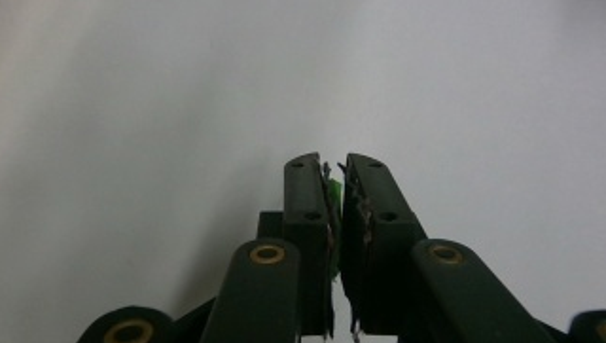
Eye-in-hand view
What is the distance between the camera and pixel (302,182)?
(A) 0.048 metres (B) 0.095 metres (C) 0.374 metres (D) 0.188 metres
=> (B) 0.095 metres
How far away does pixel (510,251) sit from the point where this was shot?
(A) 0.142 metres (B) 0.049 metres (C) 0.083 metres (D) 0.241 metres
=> (A) 0.142 metres
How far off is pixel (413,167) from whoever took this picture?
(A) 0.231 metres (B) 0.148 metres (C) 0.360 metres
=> (B) 0.148 metres
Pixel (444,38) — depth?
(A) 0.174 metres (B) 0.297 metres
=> (A) 0.174 metres
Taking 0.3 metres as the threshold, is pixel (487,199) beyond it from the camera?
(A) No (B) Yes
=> (A) No
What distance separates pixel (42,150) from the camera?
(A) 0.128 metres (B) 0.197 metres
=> (A) 0.128 metres
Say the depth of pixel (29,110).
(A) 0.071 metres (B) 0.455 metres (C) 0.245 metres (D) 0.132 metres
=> (D) 0.132 metres
